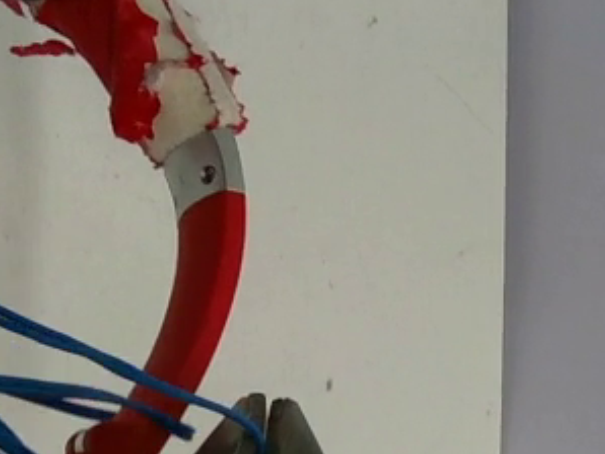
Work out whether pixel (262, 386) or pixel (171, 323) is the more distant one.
Pixel (262, 386)

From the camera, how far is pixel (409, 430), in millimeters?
Roughly 505 mm

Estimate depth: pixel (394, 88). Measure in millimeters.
Roughly 483 mm

